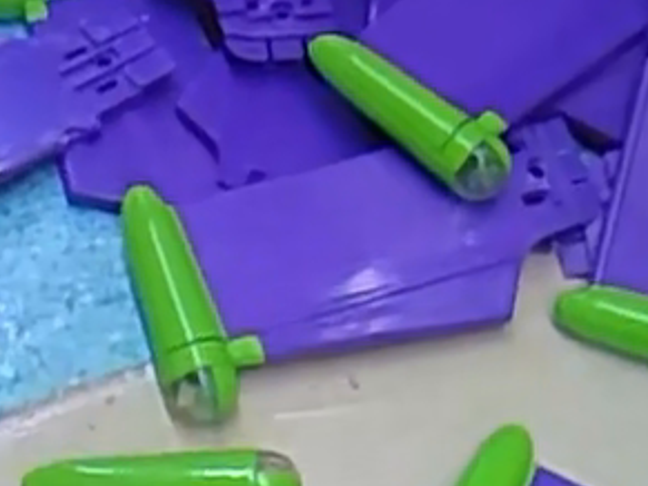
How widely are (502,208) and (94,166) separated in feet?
0.259

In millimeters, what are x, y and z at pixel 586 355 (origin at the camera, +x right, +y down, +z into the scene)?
(48, 21, 265)

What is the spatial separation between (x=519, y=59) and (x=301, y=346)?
7.3 cm

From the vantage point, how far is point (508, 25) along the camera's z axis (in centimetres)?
28.1

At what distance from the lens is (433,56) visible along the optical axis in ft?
0.910

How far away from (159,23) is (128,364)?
7.8 centimetres

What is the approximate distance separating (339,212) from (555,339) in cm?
4.7

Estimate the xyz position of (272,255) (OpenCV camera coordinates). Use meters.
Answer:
(-0.009, 0.002, 0.260)

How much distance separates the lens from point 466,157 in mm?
262

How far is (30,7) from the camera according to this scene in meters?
0.297

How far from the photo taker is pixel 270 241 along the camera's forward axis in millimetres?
262

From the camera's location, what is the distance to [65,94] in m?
0.277

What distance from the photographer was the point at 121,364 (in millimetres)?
254

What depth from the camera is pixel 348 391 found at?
0.255m

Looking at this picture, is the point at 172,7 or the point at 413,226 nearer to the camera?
the point at 413,226

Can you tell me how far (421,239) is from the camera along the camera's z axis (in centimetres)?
26.4

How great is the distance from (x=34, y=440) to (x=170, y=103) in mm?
77

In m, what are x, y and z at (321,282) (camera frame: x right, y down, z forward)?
(0.000, 0.007, 0.259)

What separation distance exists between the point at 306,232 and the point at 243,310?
0.065 ft
